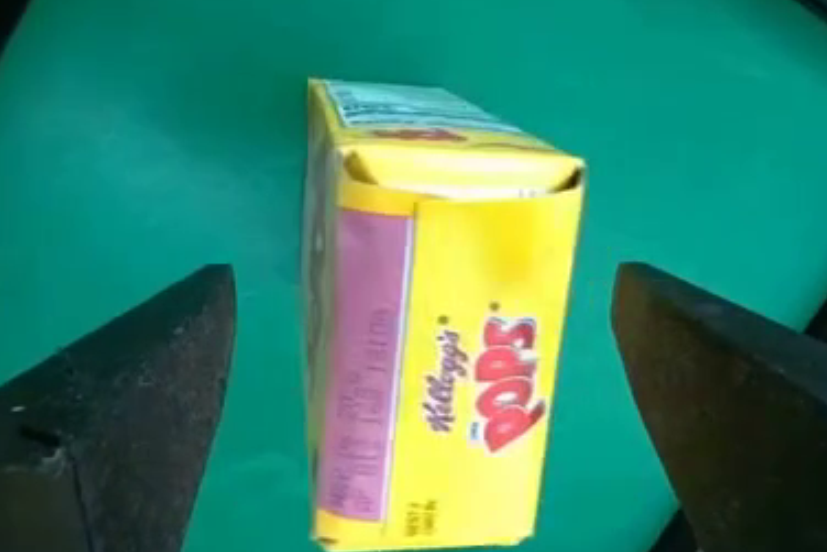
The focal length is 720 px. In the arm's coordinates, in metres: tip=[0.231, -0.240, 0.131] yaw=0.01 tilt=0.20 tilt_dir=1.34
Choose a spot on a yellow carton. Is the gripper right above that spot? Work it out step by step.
Yellow carton: pixel (445, 199)
Going straight down, the gripper lands at: (441, 296)
Gap right in the picture ~ 0.000 m
Gap up in the picture ~ 0.016 m
Picture right, in the arm's axes = (cos(yaw), sin(yaw)) = (cos(0.01), sin(0.01)) = (1.000, 0.010)
Picture up, in the arm's axes = (-sin(yaw), cos(yaw)) = (-0.010, 1.000)
Move = gap right * picture right + gap up * picture up = 0.000 * (1.000, 0.010) + 0.016 * (-0.010, 1.000) = (0.000, 0.016) m
Target = tip + move = (0.231, -0.240) + (0.000, 0.016) = (0.231, -0.224) m
Length of the move = sqrt(0.000**2 + 0.016**2) = 0.016 m
Lined up (within 0.02 m)? 0.016 < 0.02, so yes
